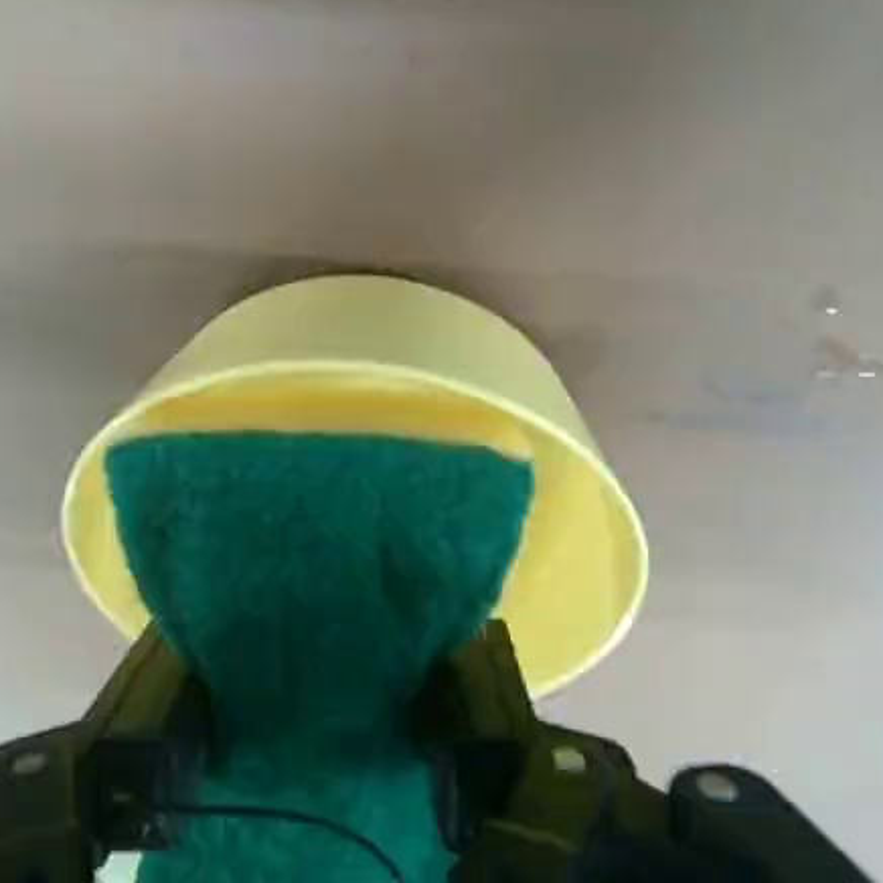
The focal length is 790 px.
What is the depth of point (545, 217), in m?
0.149
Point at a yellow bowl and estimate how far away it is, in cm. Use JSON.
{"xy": [347, 355], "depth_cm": 11.7}
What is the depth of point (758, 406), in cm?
17.8
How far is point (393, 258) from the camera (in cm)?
15.7
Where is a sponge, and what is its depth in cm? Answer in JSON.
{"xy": [312, 568], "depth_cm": 11.8}
